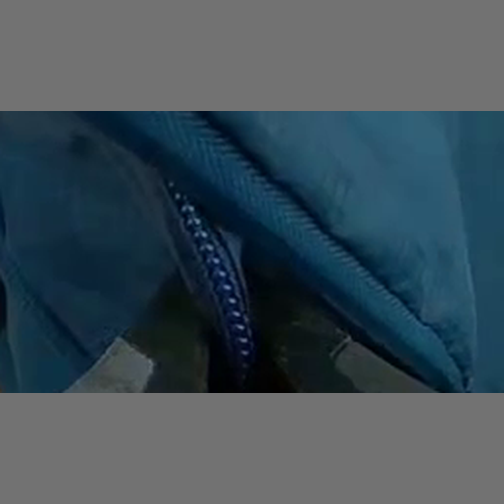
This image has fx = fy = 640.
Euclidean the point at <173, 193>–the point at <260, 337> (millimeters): 21
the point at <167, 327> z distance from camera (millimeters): 78
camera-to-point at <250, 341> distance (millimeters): 80
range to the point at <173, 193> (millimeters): 84
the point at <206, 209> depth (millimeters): 85
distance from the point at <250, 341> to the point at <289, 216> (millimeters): 19
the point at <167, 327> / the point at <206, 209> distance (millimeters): 17
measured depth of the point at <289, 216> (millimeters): 88
